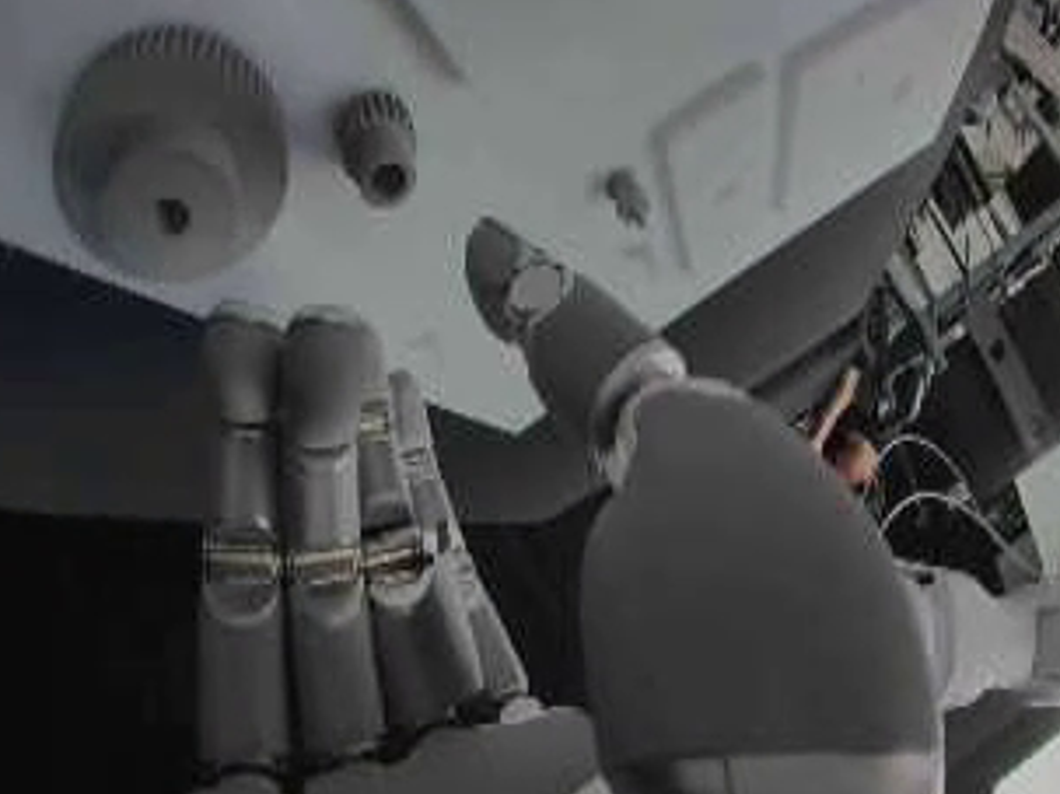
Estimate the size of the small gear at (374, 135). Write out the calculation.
Actual span: about 2.5 cm
Edges: (374, 92), (374, 204)
Span in pixels = 204 - 92 = 112 px
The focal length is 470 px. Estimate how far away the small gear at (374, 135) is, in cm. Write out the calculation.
Depth = focal length * actual span / span in pixels = 470 * 2.5 / 112 = 10.5 cm
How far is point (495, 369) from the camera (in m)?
0.274
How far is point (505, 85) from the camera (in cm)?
12.1
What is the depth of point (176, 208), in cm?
8.8
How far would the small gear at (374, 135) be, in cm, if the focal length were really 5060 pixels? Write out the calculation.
Depth = focal length * actual span / span in pixels = 5060 * 2.5 / 112 = 112.9 cm
